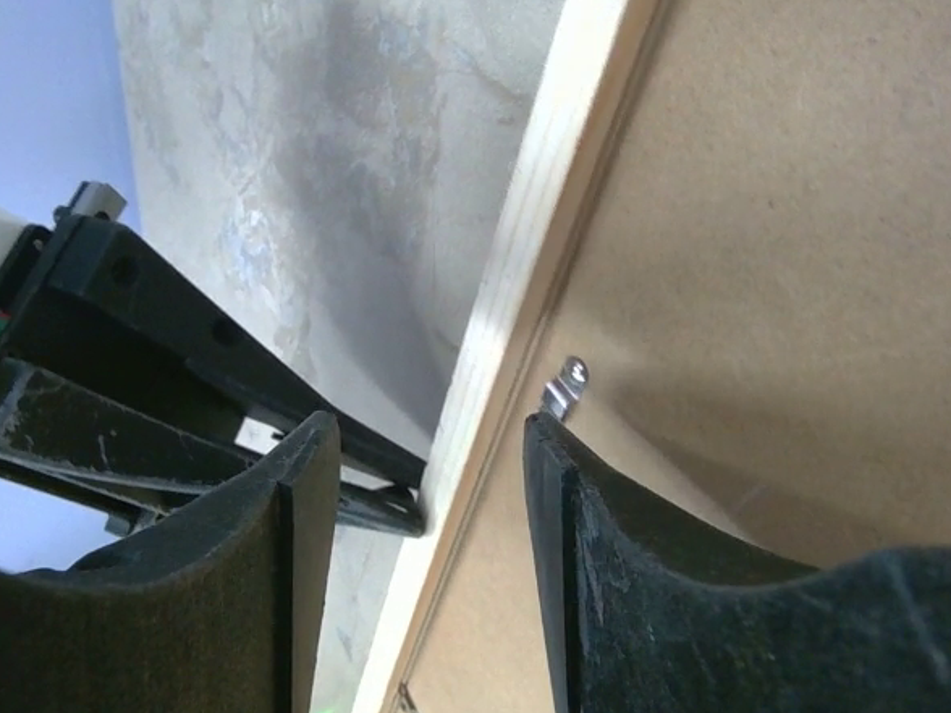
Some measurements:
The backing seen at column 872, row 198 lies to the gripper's right.
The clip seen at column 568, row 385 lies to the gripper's right.
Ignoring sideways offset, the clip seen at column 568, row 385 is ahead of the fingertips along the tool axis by 1.7 centimetres.
